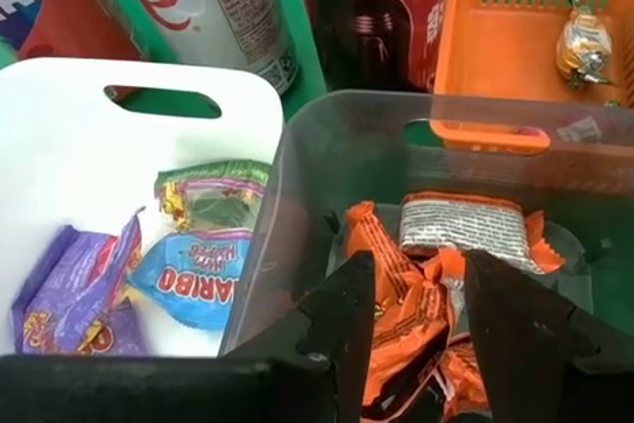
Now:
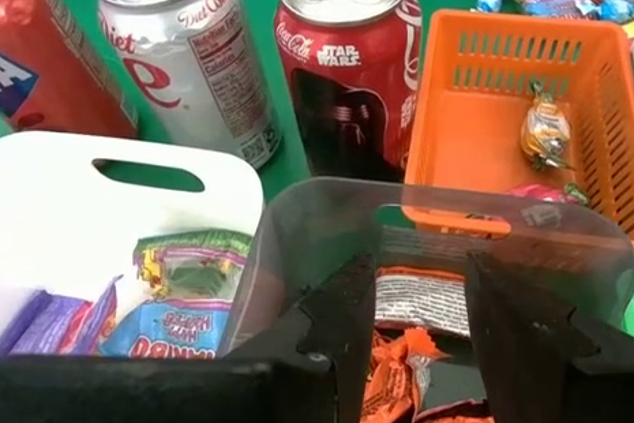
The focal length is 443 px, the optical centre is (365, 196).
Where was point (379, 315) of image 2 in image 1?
[408, 240]
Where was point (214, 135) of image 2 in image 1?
[228, 60]
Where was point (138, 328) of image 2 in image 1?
[164, 259]
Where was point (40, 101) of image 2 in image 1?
[47, 31]
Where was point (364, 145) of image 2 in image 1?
[388, 62]
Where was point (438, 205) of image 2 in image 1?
[470, 117]
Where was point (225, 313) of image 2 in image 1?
[249, 242]
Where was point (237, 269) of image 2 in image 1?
[259, 199]
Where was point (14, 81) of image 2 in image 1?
[17, 7]
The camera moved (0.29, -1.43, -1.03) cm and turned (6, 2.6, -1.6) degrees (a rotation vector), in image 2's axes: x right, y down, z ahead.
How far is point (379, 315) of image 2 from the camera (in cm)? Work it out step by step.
Match in image 1: (408, 240)
Lens distortion: small
Without the rotation = (408, 240) rotated by (-6, -2.6, 1.6) degrees = (386, 288)
Parallax in y = 288 - 315 = -27 px
Pixels from centre = 288 - 196 = 92 px
Depth = (focal length * move down - pixels from centre * move ahead) / parallax = (443 * (-1.43) - 92 * (-1.03)) / (-27) = (-633.49 - (-94.76)) / (-27) = -538.73 / (-27) = 20.0 cm
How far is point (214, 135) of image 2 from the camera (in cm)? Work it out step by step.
Match in image 1: (228, 60)
Lens distortion: small
Without the rotation = (228, 60) rotated by (-6, -2.6, 1.6) degrees = (213, 104)
Parallax in y = 104 - 135 = -31 px
Pixels from centre = 104 - 196 = -92 px
Depth = (focal length * move down - pixels from centre * move ahead) / parallax = (443 * (-1.43) - (-92) * (-1.03)) / (-31) = (-633.49 - 94.76) / (-31) = -728.25 / (-31) = 23.5 cm
